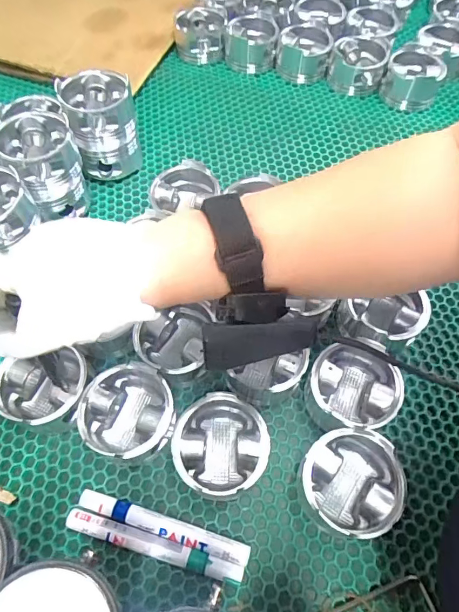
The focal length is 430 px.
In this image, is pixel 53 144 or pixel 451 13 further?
pixel 451 13

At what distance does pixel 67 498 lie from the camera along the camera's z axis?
1.216ft

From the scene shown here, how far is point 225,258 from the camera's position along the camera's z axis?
0.247 m

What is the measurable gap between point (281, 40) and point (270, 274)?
55.6 centimetres

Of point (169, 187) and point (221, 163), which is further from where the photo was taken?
point (221, 163)

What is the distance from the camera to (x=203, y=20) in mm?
690

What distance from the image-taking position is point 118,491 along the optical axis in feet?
1.221

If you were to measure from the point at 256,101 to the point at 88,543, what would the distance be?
59.4cm

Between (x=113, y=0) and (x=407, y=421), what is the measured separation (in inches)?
31.43

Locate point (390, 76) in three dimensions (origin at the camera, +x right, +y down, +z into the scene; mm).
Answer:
(233, -332, 621)

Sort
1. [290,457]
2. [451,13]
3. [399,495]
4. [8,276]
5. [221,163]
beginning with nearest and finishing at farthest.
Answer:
[8,276] → [399,495] → [290,457] → [221,163] → [451,13]

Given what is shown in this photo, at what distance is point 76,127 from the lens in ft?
1.578

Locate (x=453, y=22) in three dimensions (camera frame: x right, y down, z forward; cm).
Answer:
(36.1, -45.8, 69.2)

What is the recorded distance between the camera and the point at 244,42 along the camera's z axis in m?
0.630

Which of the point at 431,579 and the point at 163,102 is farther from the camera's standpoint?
the point at 163,102

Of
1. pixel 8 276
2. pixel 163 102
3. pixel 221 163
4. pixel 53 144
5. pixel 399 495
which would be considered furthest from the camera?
pixel 163 102

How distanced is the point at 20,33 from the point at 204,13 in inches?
11.37

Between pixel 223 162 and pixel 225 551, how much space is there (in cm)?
45.0

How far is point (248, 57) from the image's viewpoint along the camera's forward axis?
649 mm

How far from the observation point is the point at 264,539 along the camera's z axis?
0.354m

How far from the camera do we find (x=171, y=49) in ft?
2.229

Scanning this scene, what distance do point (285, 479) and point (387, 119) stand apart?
0.512 meters

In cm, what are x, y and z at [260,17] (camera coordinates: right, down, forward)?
(4.9, -45.5, 67.6)
